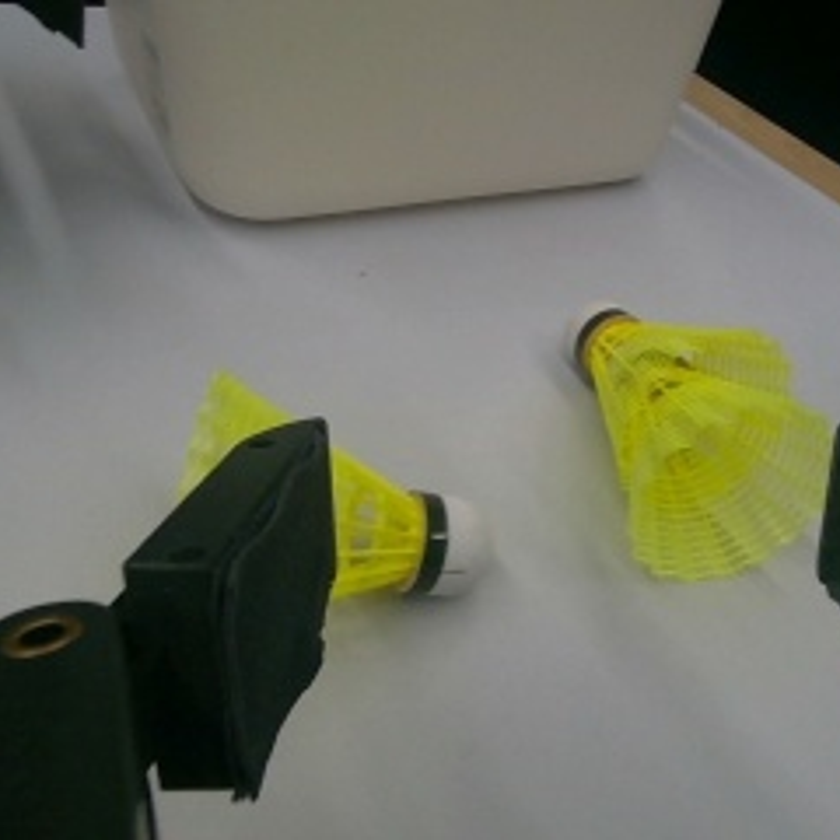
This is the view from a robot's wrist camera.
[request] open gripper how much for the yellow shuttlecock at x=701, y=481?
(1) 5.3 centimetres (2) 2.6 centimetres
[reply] 1
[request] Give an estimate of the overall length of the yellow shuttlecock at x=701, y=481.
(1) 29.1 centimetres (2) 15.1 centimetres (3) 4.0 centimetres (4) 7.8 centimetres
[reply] 4
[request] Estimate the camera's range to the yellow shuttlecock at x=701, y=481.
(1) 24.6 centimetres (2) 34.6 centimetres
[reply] 1
